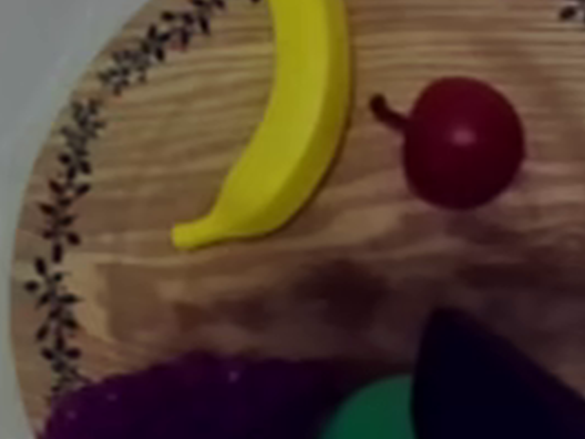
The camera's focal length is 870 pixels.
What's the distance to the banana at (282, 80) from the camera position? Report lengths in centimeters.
33.8cm
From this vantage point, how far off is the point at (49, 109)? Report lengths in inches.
16.0in
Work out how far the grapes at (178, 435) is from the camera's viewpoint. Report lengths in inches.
12.4in
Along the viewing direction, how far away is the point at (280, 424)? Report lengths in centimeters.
32.4cm
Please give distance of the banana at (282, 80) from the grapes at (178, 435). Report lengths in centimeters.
14.3cm
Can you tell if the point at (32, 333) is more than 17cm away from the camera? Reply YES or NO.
YES
